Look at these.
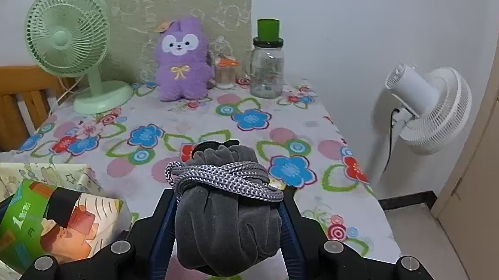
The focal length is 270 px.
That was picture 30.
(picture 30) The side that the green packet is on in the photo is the left.
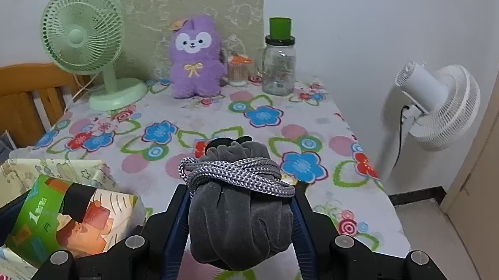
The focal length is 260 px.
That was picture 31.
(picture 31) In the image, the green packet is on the left.
